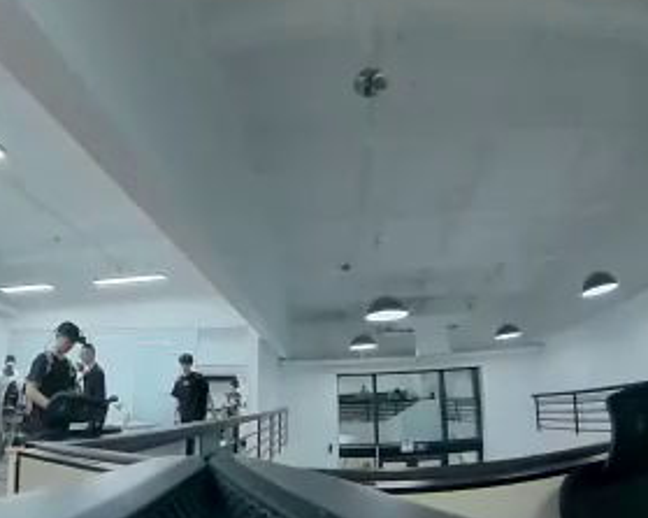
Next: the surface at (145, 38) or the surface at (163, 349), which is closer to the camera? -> Looks like the surface at (145, 38).
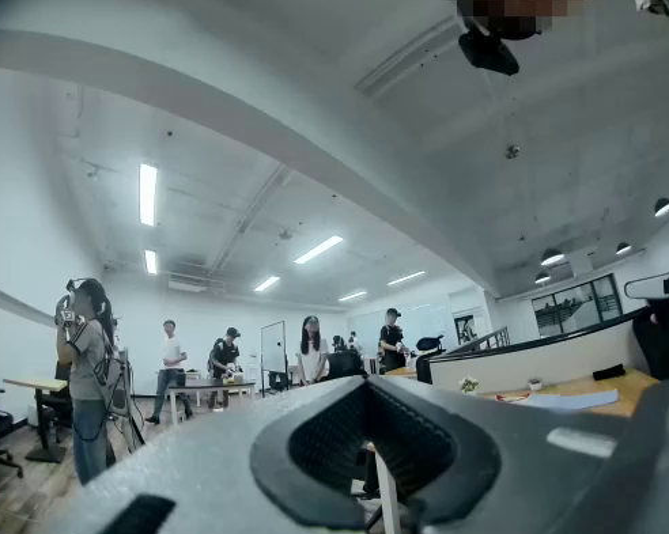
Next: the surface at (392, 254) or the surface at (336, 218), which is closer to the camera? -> Looks like the surface at (336, 218).
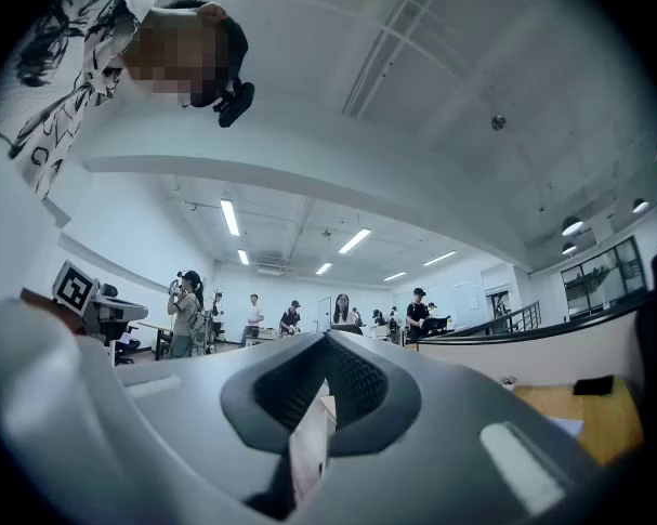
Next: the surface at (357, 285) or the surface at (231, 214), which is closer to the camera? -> Looks like the surface at (231, 214).
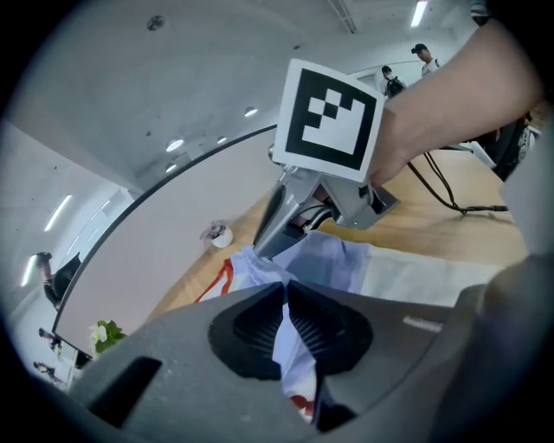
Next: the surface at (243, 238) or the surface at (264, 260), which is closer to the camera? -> Looks like the surface at (264, 260).
